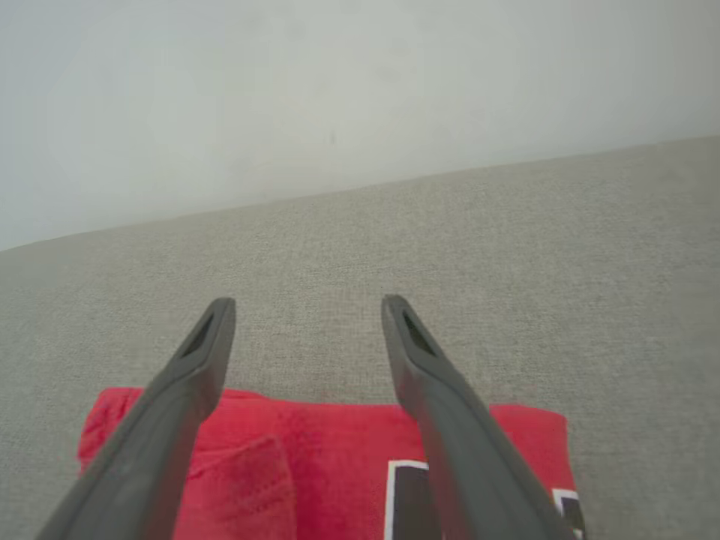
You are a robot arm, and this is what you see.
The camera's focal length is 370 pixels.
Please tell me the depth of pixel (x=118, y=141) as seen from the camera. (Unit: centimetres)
50.0 centimetres

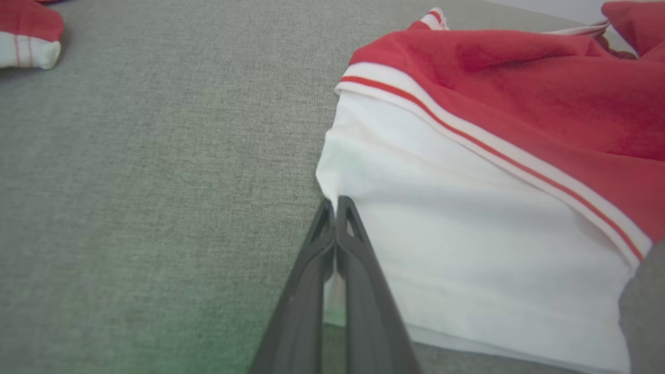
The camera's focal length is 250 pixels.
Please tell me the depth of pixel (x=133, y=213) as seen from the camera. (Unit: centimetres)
9.3 centimetres

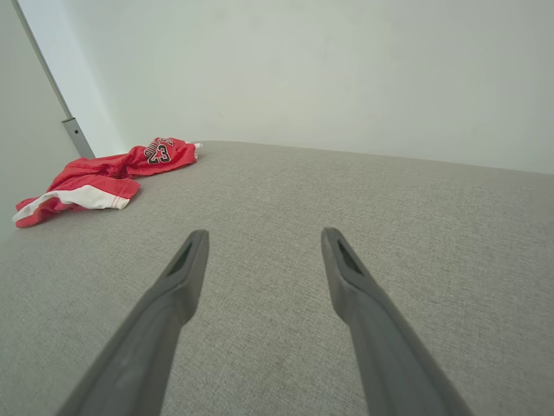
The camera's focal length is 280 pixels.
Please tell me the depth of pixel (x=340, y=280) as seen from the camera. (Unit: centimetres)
8.6 centimetres

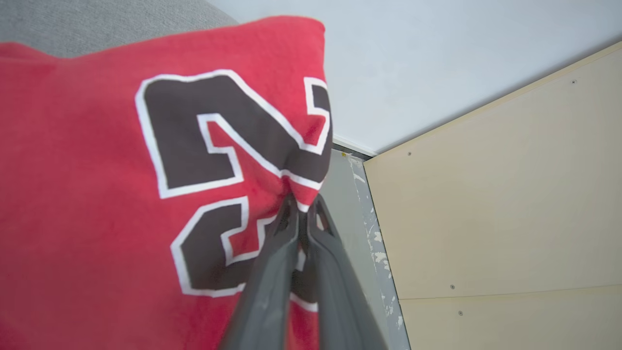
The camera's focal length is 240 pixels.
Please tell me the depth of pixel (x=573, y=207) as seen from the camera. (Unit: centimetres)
58.6 centimetres

